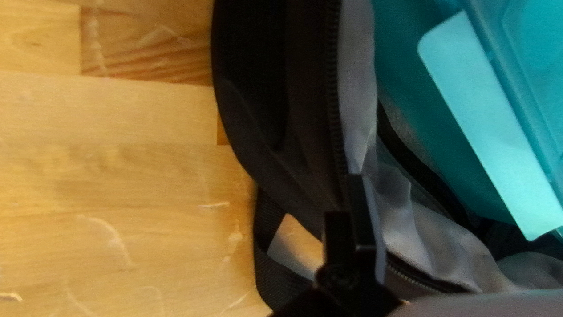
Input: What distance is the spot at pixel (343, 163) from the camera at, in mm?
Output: 149
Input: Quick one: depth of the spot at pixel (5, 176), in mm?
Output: 181
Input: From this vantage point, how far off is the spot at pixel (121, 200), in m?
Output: 0.204
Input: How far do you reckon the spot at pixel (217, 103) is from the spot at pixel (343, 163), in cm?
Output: 8.5
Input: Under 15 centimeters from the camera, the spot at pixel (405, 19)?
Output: no
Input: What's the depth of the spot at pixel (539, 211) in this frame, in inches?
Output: 8.9
